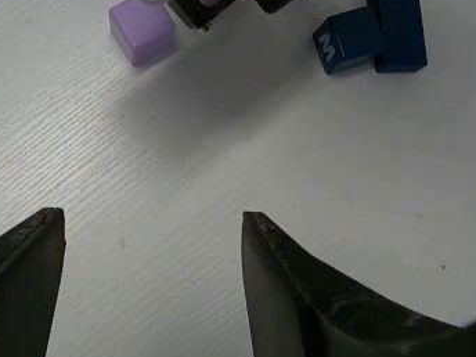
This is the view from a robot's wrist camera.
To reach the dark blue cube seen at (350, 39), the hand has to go right.
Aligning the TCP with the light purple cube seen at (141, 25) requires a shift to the left.
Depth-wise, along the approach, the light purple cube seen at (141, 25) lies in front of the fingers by 7.1 in.
